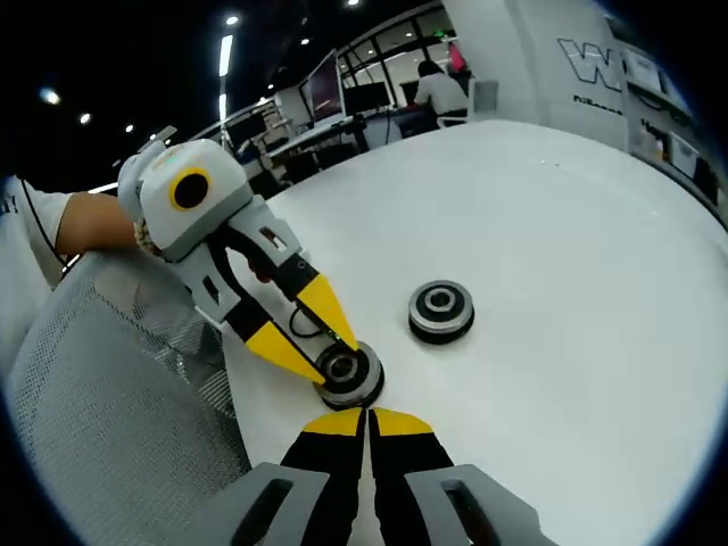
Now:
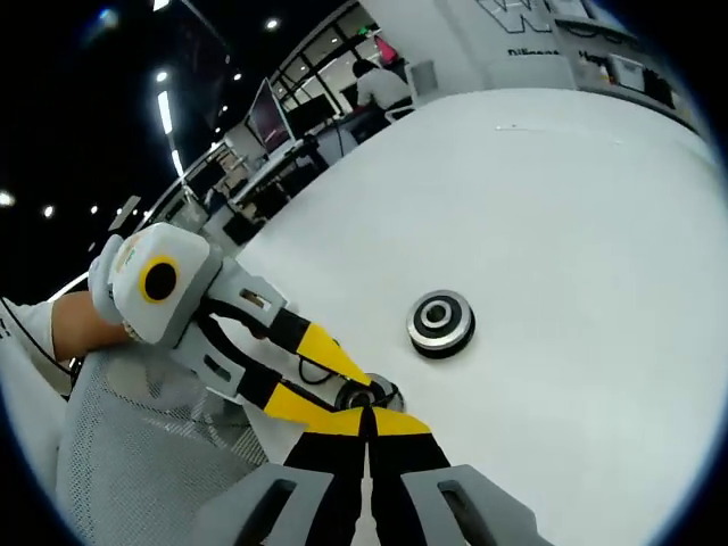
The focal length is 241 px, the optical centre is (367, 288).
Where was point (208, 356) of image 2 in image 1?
[209, 278]
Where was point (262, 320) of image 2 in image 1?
[273, 258]
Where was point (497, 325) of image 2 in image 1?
[494, 329]
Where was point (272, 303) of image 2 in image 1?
[288, 246]
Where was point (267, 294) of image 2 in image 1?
[286, 237]
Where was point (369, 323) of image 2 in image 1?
[372, 294]
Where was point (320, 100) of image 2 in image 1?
[378, 87]
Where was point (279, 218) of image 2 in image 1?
[309, 182]
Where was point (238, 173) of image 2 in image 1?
[278, 132]
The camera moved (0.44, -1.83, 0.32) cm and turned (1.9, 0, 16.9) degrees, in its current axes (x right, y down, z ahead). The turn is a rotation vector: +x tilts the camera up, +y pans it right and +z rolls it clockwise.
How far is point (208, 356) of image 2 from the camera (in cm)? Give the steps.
In image 1: (209, 278)
Lens distortion: too large to triangulate
Estimated depth ≈ 12.8 cm
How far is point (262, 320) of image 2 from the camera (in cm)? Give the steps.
In image 1: (273, 258)
Lens distortion: too large to triangulate
Estimated depth ≈ 13.6 cm
